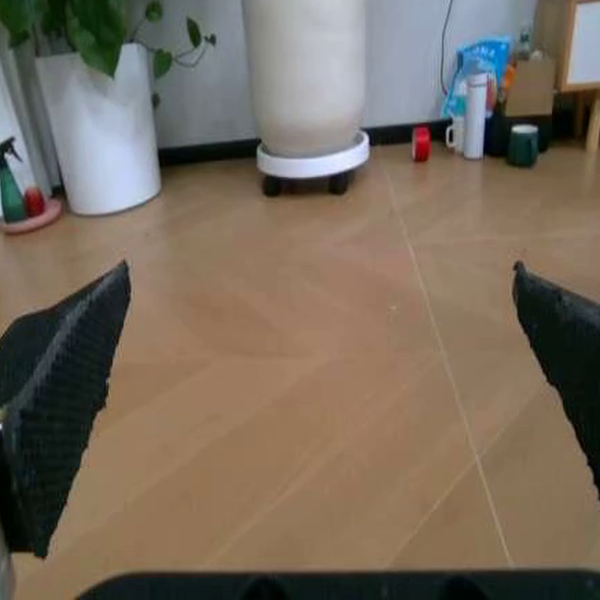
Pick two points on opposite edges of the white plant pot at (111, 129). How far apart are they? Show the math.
Physical size ≈ 34.0 cm
Edges: (54, 138), (153, 123)
Size in pixels = √((153 − 54)² + (138 − 123)²) = 100 px
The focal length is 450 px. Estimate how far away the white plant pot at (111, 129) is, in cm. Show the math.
Distance = focal length × physical size / size in pixels = 450 × 34.0 / 100 = 153.0 cm
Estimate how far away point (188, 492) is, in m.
0.619
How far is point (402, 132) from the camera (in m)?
1.874
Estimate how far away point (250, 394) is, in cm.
76.2
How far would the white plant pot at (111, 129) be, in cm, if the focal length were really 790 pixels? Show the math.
Distance = focal length × physical size / size in pixels = 790 × 34.0 / 100 = 268.6 cm
